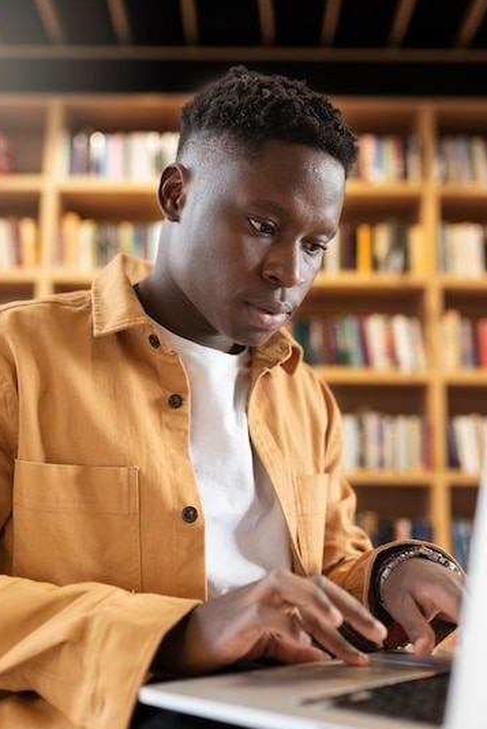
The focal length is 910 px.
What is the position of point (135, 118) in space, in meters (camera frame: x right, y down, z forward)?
(-0.45, -1.02, 3.73)

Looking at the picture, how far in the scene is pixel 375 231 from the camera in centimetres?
346

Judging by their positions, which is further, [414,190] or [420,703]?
[414,190]

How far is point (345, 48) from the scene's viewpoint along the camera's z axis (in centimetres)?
384

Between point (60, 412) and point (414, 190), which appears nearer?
point (60, 412)

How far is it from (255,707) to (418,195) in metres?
3.08

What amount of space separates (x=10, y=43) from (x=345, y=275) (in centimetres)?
176

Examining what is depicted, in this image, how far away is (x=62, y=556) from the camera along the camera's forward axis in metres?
1.01

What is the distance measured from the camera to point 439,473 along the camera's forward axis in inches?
132

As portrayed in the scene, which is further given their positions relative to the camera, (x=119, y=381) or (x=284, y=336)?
(x=284, y=336)

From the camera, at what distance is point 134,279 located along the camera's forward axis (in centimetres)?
131

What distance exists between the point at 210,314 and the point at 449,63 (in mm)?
3165

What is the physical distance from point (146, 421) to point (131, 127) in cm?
294

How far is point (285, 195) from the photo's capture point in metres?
1.09

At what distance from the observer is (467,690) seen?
0.50 metres

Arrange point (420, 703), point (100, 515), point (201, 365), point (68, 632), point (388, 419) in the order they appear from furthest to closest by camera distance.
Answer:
point (388, 419)
point (201, 365)
point (100, 515)
point (68, 632)
point (420, 703)

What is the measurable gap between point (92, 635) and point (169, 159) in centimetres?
286

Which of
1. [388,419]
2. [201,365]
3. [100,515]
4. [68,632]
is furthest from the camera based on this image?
[388,419]

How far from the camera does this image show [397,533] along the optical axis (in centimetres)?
337

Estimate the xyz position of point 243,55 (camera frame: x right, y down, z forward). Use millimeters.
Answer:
(0, -1315, 3850)

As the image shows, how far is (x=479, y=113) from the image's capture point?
3693 millimetres

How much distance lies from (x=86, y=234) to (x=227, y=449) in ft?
7.84

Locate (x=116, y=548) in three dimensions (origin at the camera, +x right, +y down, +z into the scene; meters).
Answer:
(-0.14, 0.21, 1.03)
